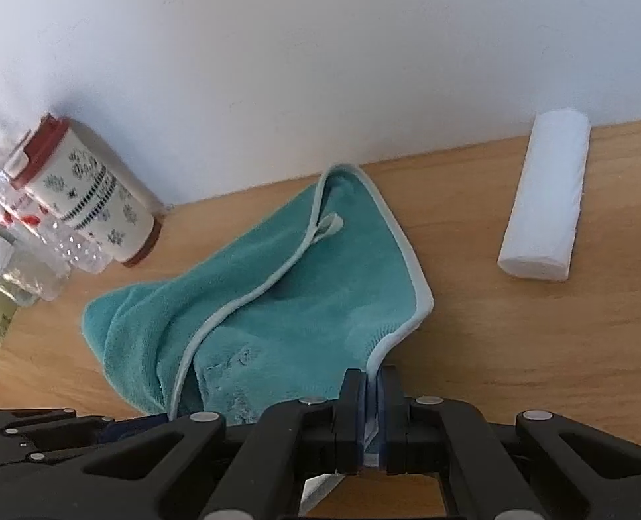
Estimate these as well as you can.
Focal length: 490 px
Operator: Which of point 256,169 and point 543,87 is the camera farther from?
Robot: point 256,169
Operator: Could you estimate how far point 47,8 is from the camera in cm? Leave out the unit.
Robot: 33.4
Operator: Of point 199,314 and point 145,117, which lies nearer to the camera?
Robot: point 199,314
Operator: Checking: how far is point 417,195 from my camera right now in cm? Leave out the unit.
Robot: 34.3
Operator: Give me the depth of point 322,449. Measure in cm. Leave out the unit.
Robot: 9.1
